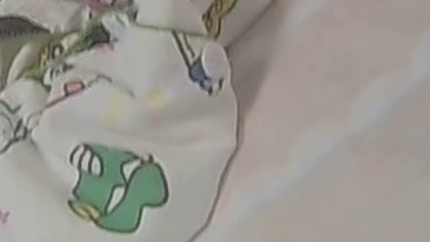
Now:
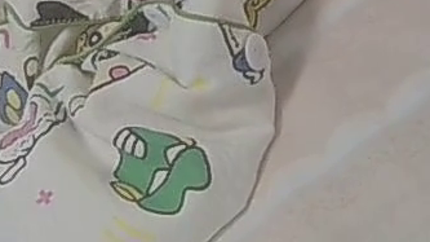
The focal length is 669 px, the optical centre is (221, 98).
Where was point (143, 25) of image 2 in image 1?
[103, 36]
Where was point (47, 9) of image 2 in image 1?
[6, 24]
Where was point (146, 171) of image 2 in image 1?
[104, 188]
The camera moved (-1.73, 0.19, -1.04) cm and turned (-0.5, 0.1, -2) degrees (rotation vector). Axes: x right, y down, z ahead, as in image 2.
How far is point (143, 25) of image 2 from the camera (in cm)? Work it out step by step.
Match in image 1: (103, 36)
Lens distortion: small
Without the rotation = (103, 36) rotated by (0.5, -0.1, 2) degrees = (104, 26)
Parallax in x = 104 - 143 = -39 px
Pixels from centre = 104 - 221 = -117 px
Depth = (focal length * move right - pixels from centre * move ahead) / parallax = (669 * (-1.73) - (-117) * (-1.04)) / (-39) = (-1157.37 - 121.68) / (-39) = -1279.05 / (-39) = 32.8 cm
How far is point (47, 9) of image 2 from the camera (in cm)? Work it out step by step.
Match in image 1: (6, 24)
Lens distortion: too large to triangulate
Depth by eye ~ 33.5 cm
